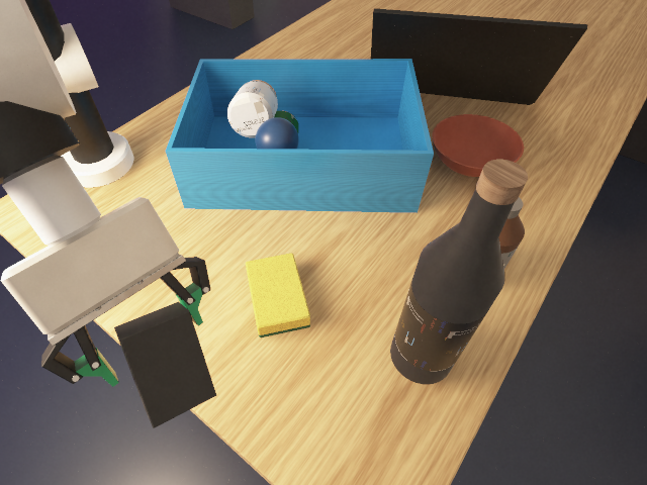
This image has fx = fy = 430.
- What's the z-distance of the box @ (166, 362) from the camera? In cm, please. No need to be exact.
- 32 cm
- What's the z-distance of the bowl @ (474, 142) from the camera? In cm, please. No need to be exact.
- 80 cm
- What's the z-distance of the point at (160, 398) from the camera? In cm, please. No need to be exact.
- 32 cm
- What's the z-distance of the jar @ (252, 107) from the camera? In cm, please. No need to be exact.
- 65 cm
